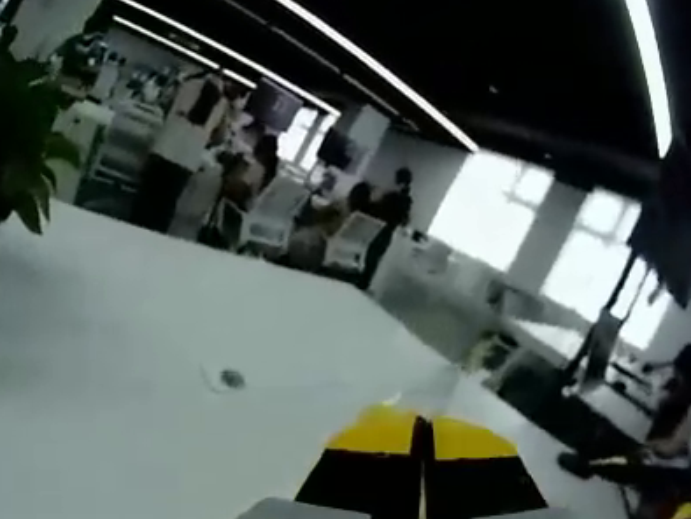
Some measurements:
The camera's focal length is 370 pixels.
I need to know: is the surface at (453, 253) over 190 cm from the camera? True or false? true
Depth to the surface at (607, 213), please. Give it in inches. 151.6 in
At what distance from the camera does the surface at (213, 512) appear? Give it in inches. 11.7 in
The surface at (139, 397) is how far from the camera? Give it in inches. 15.7 in
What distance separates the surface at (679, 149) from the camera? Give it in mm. 624 mm
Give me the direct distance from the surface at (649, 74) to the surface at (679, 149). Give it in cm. 136.7 cm
